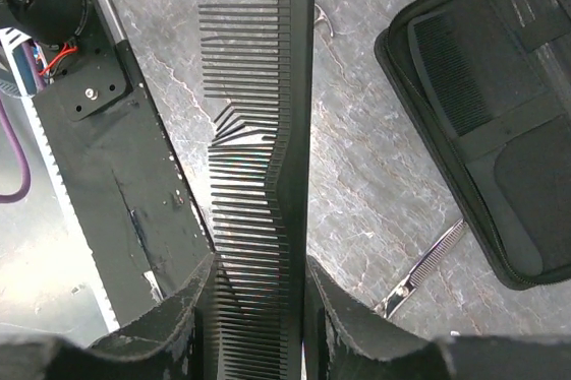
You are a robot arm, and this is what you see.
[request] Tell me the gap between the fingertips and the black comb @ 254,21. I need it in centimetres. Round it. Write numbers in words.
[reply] eight centimetres
